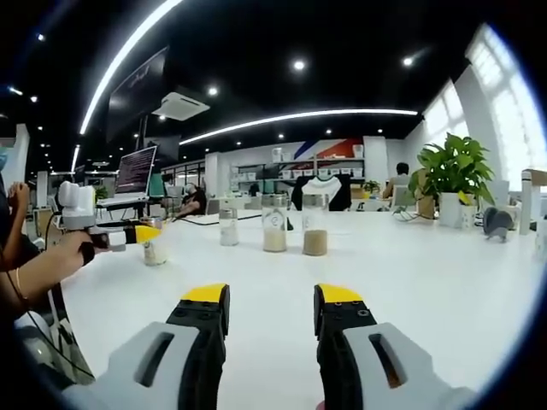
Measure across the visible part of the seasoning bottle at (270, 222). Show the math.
Real size ~ 5.0 cm
Endpoints: (262, 222), (286, 222)
Size in pixels = 286 - 262 = 24 px
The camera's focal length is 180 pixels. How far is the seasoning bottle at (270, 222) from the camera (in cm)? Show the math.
Distance from the camera = focal length * real size / size in pixels = 180 * 5.0 / 24 = 37.5 cm
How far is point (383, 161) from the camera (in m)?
4.219
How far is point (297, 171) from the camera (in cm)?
530.1
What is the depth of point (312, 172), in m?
5.072
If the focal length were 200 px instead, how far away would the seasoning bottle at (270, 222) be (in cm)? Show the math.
Distance from the camera = focal length * real size / size in pixels = 200 * 5.0 / 24 = 41.7 cm
